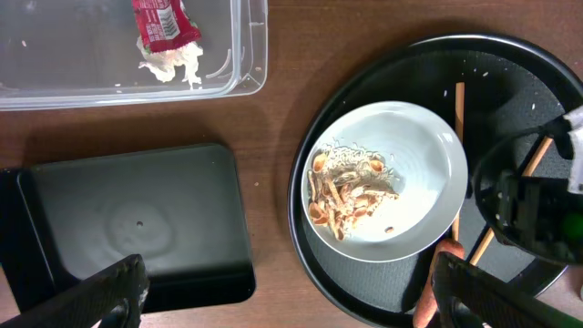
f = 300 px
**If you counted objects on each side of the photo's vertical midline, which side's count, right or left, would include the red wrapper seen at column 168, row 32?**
left

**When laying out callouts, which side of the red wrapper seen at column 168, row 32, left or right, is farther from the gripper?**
left

